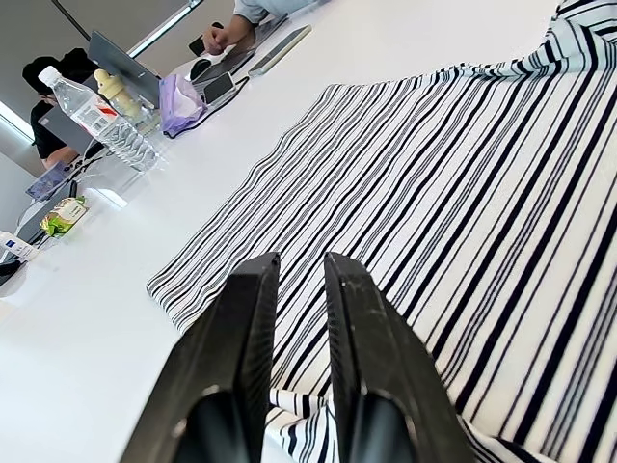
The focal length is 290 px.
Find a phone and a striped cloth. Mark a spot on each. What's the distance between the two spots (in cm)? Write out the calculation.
Phone: pixel (296, 36), depth: about 62.3 cm
Striped cloth: pixel (464, 178), depth: about 18.4 cm
Offset across the image: about 42.7 cm
Depth offset = 62.3 - 18.4 = 43.9 cm
Total distance = sqrt(offset across the image^2 + depth offset^2) = sqrt(42.7^2 + 43.9^2) = 61.2 cm
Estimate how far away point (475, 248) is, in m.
0.152
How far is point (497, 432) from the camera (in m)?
0.104
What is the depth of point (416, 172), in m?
0.210
